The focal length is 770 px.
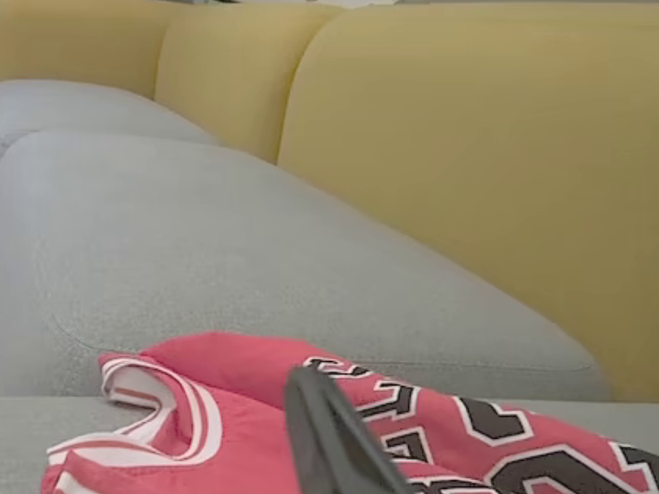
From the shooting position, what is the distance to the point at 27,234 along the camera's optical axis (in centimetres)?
86.4

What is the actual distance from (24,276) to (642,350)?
0.620m

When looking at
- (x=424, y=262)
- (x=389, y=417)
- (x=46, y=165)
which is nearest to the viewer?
(x=389, y=417)

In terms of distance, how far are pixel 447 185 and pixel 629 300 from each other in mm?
358

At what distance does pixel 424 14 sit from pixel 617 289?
681mm

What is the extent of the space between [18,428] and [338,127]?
1.204 meters

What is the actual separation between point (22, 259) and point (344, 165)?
2.543 feet

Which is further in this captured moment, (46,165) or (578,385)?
(46,165)

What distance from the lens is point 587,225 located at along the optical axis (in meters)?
0.927

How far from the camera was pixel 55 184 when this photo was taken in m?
1.042

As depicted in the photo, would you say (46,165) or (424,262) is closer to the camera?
(424,262)

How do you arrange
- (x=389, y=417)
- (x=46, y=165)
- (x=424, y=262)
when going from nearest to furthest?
(x=389, y=417)
(x=424, y=262)
(x=46, y=165)

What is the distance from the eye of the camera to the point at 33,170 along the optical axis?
45.35 inches

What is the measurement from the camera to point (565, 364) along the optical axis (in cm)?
81.5

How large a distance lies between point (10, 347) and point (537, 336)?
0.516 m

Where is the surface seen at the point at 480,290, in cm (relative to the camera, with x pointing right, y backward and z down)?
(16.1, -91.7, 5.2)

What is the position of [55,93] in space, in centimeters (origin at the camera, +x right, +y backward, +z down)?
(-78.5, -218.2, -45.5)

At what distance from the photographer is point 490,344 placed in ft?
2.561

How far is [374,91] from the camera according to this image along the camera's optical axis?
141.1 cm

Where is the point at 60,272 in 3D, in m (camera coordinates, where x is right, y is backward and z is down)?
(-0.256, -0.713, 0.022)

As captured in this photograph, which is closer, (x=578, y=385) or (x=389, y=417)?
(x=389, y=417)

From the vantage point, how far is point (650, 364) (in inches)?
32.92

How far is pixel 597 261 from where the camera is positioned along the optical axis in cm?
90.7
